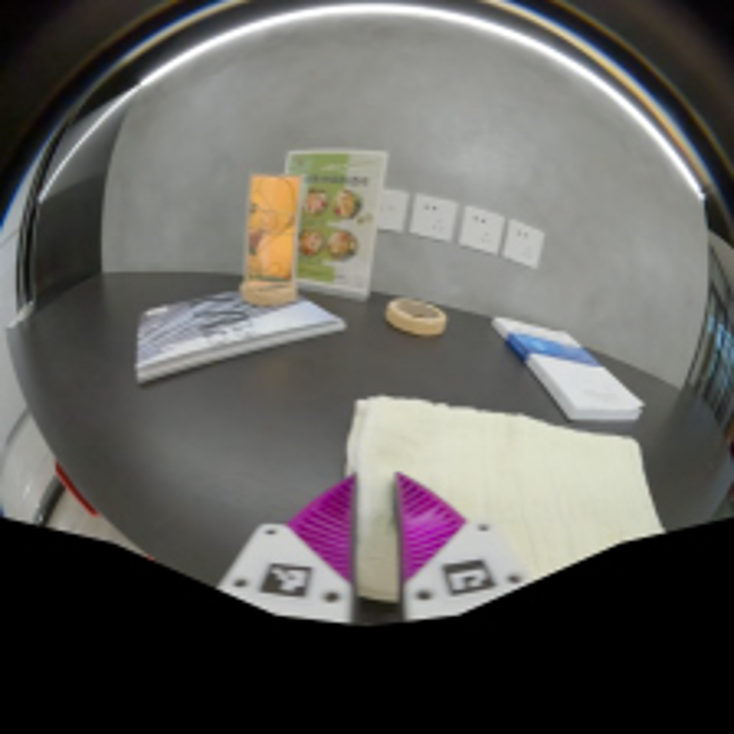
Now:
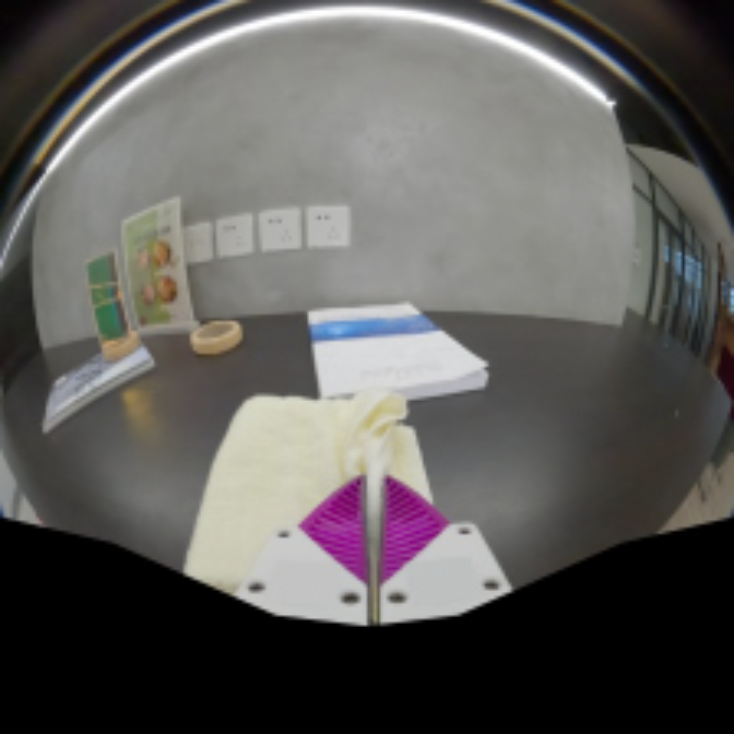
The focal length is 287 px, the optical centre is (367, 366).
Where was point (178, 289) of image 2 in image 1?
[359, 250]
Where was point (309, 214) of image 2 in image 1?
[511, 227]
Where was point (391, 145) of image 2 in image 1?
[580, 193]
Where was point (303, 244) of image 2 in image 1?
[499, 251]
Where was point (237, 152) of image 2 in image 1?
[450, 135]
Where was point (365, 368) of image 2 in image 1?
[581, 389]
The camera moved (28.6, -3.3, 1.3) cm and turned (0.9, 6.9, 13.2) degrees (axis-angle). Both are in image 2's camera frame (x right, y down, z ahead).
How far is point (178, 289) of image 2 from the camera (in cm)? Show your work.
Same point in image 1: (359, 250)
Lens distortion: too large to triangulate
Depth by eye ≈ 51.5 cm
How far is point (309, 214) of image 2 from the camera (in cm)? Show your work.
Same point in image 1: (511, 227)
Lens distortion: too large to triangulate
Depth by eye ≈ 52.0 cm
